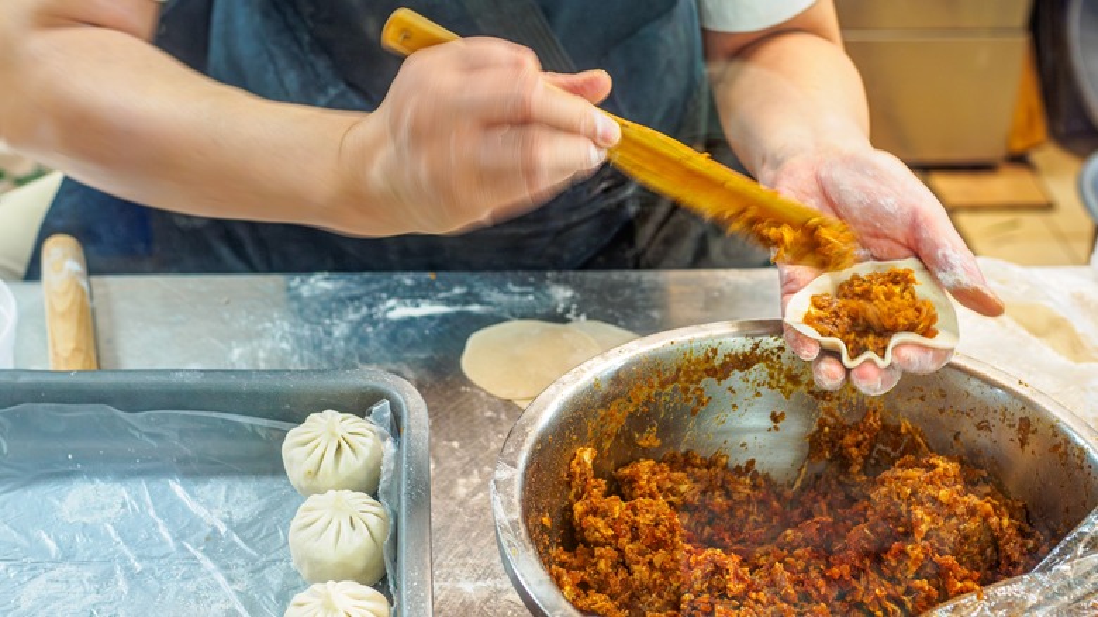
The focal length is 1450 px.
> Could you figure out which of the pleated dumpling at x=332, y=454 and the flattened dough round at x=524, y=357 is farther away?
flattened dough round
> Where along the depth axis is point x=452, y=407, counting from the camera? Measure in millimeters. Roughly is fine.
946
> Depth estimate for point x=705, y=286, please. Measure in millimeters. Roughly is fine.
1067
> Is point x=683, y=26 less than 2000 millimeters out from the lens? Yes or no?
Yes.
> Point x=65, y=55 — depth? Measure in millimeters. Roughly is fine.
864
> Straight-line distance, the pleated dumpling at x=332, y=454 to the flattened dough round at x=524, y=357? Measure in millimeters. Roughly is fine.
221
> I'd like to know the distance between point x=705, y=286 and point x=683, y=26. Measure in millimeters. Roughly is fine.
189
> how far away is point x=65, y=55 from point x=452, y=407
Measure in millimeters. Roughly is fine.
322
